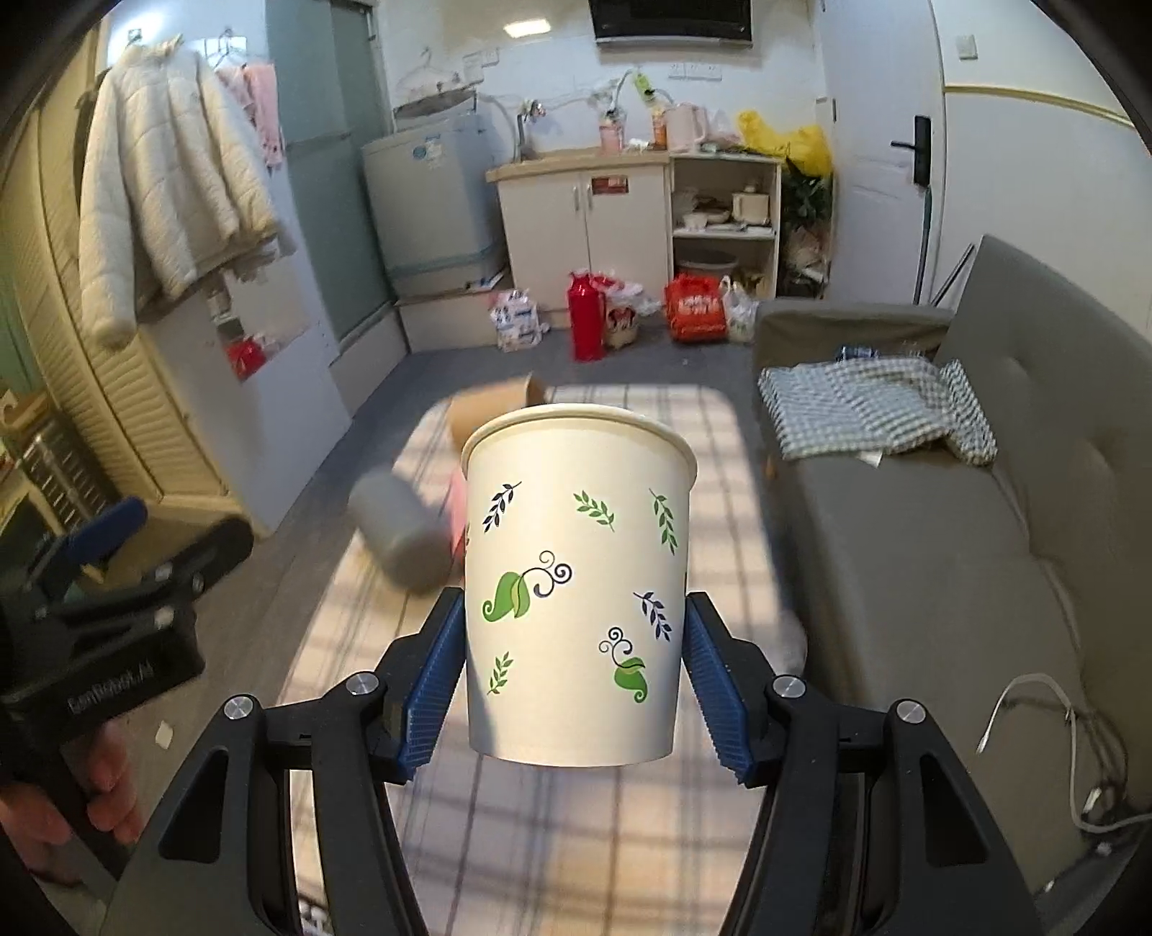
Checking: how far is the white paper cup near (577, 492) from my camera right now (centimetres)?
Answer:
9.7 centimetres.
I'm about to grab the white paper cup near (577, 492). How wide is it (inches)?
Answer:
2.1 inches.
